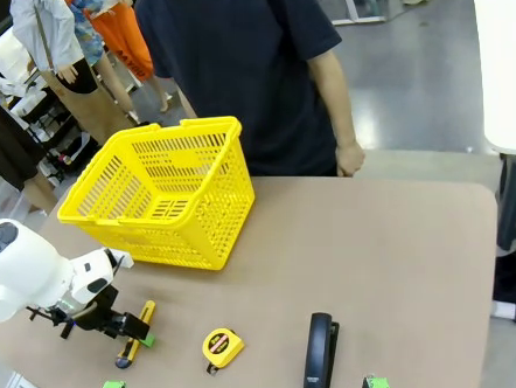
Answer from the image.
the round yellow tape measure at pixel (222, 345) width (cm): 6.2
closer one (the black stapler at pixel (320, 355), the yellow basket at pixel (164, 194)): black stapler
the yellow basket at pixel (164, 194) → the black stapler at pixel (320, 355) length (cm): 59.4
